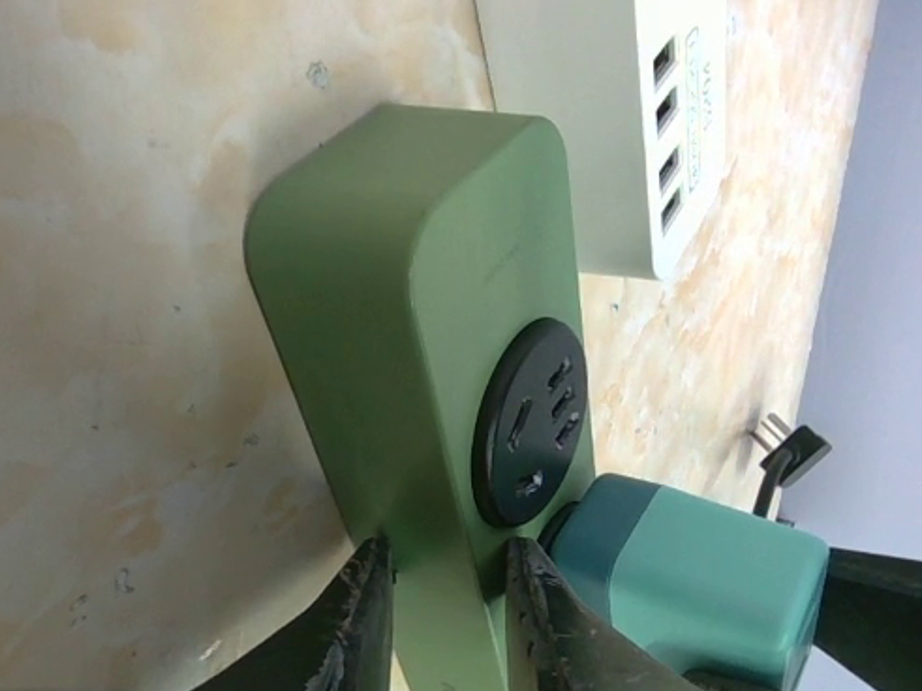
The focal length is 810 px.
How far across, left or right, is the teal plug at pixel 695,573 from the jaws (cm)?
Looks like 4.4 cm to the right.
